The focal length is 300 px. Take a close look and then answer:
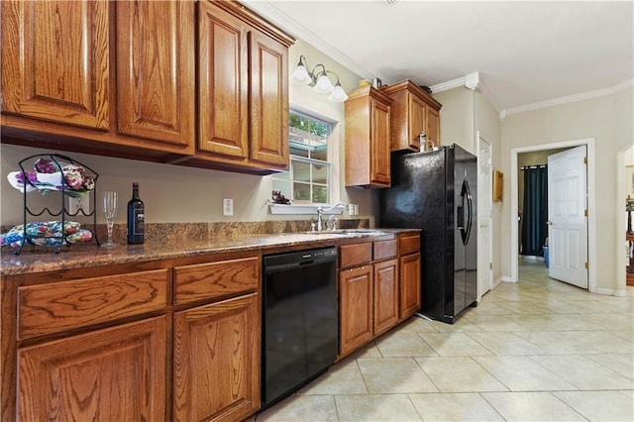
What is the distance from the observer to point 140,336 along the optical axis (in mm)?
1114

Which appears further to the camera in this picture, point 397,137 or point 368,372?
point 397,137

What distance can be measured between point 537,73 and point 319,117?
9.37 feet

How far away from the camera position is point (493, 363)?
84.7 inches

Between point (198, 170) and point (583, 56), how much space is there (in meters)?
4.17

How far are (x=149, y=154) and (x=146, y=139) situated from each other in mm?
221

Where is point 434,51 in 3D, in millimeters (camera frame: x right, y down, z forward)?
(1225, -1670, 3080)

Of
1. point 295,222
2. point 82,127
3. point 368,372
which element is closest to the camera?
point 82,127

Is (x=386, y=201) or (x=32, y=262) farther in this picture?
(x=386, y=201)

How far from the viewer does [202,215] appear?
1.99 meters

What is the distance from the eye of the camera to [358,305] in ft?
7.29

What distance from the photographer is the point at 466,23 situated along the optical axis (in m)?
2.63

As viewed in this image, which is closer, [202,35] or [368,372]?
[202,35]

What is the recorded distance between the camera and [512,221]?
4.68 meters

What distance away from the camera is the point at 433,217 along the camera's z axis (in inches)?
118

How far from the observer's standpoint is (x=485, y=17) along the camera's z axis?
2.56 metres

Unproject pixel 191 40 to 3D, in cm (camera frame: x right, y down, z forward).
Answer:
(-67, -92, 159)

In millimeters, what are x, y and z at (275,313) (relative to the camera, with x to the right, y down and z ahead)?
(-223, 555, 1598)

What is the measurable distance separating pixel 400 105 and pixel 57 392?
350 cm

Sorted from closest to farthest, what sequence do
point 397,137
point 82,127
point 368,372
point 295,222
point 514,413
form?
point 82,127, point 514,413, point 368,372, point 295,222, point 397,137

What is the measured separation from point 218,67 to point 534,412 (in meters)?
2.62

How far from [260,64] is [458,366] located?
2.49 metres

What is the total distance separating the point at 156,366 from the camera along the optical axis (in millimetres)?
1160
